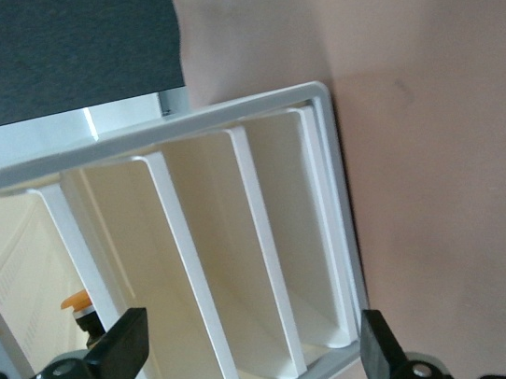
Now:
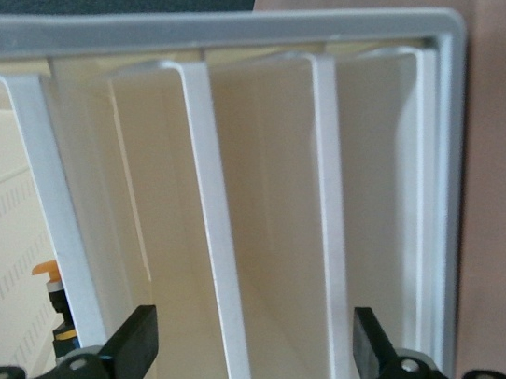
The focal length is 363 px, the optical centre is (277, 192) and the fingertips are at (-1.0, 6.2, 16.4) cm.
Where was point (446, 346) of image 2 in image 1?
[360, 297]
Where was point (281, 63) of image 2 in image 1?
[209, 132]
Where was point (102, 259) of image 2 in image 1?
[113, 288]
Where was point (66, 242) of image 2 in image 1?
[92, 281]
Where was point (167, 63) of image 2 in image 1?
[136, 157]
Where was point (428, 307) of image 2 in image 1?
[342, 272]
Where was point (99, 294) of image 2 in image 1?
[118, 312]
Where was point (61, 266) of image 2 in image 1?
[93, 300]
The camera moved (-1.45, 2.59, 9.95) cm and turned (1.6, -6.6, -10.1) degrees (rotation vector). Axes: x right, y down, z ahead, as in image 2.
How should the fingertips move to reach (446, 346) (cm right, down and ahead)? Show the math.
Match in image 1: (360, 297)
Lens distortion: small
Corrected for the turn = (360, 297) rotated by (-1.6, 6.6, 10.1) degrees = (384, 329)
Parallax in x = 384 - 446 = -62 px
Pixels from centre = 384 - 277 = 107 px
Depth = (focal length · move right - pixels from centre · move ahead) / parallax = (363 · (-1.45) - 107 · 9.95) / (-62) = (-526.35 - 1064.65) / (-62) = -1591 / (-62) = 25.7 cm
Right of the camera ≈ 12.1 cm
Down from the camera ≈ 11.0 cm
From the fingertips = (right, down, depth) - fingertips = (12.1, 11.0, 25.7) - (-1.0, 6.2, 16.4) = (13.1, 4.8, 9.3) cm
Would closing now pinch that exact spot? no
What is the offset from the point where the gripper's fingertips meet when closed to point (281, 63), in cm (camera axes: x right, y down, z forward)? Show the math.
Match in image 1: (209, 132)
Lens distortion: small
Corrected for the turn = (209, 132) rotated by (-1.6, 6.6, 10.1) degrees = (262, 136)
Parallax in y = 136 - 63 = 73 px
Pixels from centre = 136 - 192 = -56 px
Depth = (focal length · move down - pixels from centre · move ahead) / parallax = (363 · 2.59 - (-56) · 9.95) / 73 = (940.17 - (-557.2)) / 73 = 1497.37 / 73 = 20.5 cm
Right of the camera = (x - centre x) · depth / focal length = (281 - 277) · 20.5 / 363 = 0.2 cm
Down from the camera = (y - centre y) · depth / focal length = (63 - 192) · 20.5 / 363 = -7.3 cm
From the fingertips = (right, down, depth) - fingertips = (0.2, -7.3, 20.5) - (-1.0, 6.2, 16.4) = (1.2, -13.5, 4.1) cm
Would closing now pinch that exact spot? no
